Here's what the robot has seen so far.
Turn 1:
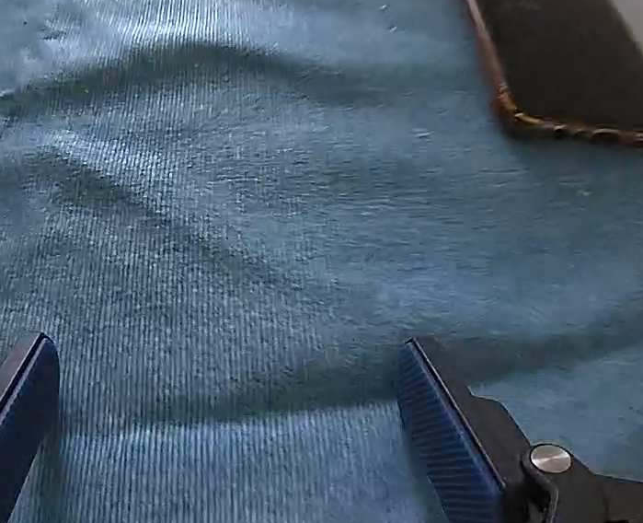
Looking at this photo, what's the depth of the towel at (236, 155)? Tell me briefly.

6.2 inches from the camera.

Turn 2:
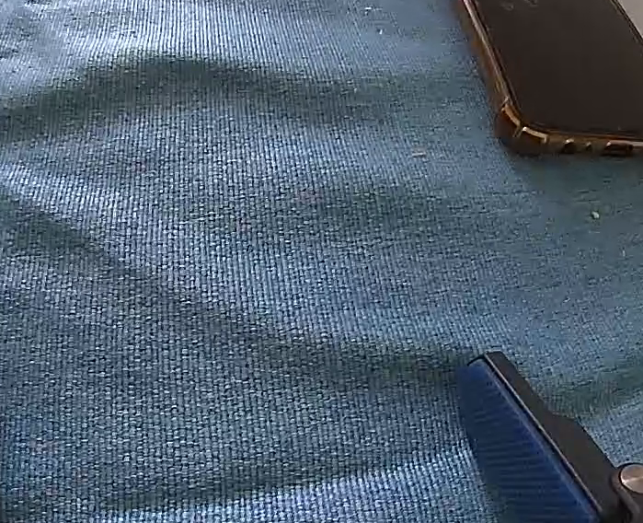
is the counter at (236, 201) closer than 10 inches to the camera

yes

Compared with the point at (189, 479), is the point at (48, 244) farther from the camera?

yes

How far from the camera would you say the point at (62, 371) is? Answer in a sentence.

Its depth is about 4.3 inches.

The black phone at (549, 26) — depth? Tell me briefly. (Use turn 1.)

About 7.8 inches.

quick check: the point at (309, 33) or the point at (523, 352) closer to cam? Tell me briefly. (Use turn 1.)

Closer: the point at (523, 352)

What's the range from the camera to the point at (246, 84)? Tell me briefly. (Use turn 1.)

Estimated at 6.8 inches.

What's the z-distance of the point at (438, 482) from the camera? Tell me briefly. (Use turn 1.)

About 3.9 inches from the camera.

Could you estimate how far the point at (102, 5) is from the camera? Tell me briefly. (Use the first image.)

7.4 inches.

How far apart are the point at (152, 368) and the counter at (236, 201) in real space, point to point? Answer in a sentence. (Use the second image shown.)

I get 1.8 inches.

